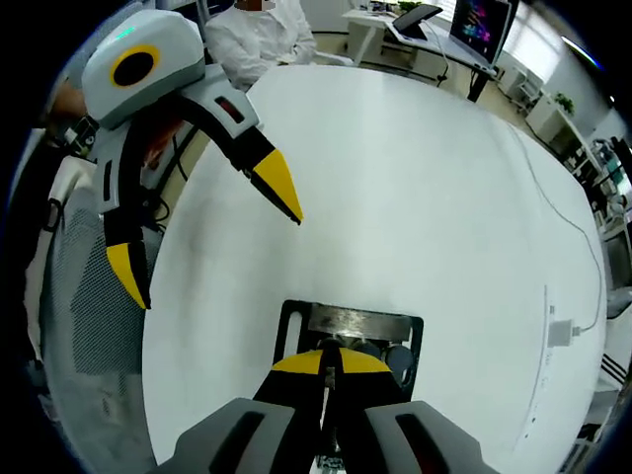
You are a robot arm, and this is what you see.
* **point [501, 263] depth estimate:** 203 mm.
* **camera depth of point [290, 299]:** 192 mm.
* **point-to-point distance point [290, 299]–point [323, 256]:** 53 mm.
* **distance from camera to point [220, 317]:** 186 mm.
* **farther one between point [396, 187] and point [259, 319]:** Point [396, 187].
* **3D distance between point [220, 317] and point [267, 326]:** 51 mm.
* **distance point [259, 319] to point [501, 263]:** 298 mm.
